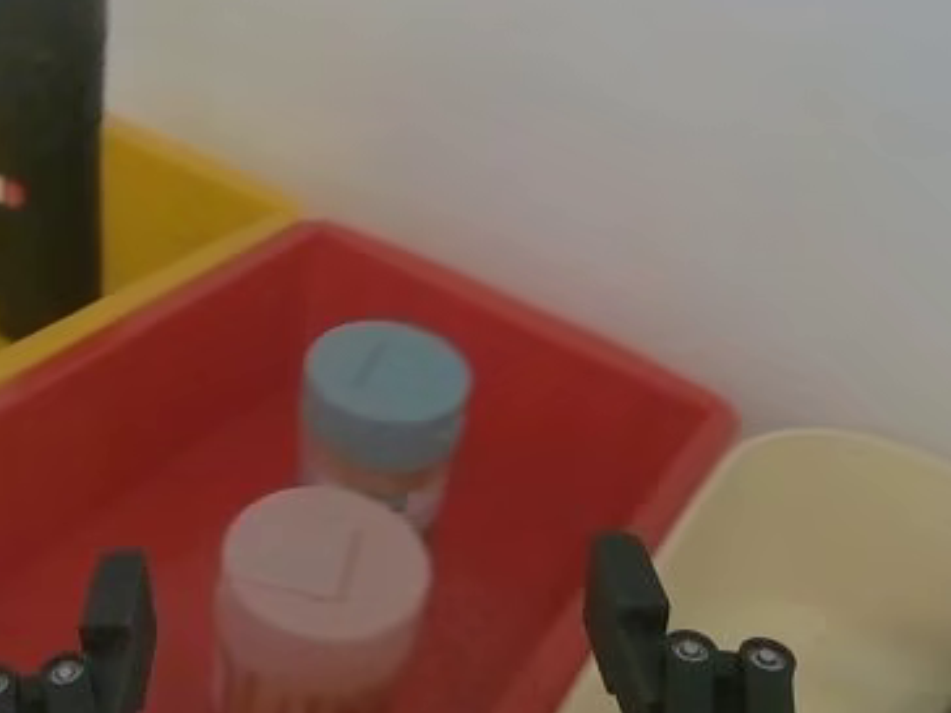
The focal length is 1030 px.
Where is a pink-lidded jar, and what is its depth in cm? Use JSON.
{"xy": [320, 599], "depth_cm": 23.3}
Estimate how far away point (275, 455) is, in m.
0.388
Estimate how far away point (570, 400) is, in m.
0.357
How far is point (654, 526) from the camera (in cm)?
28.2
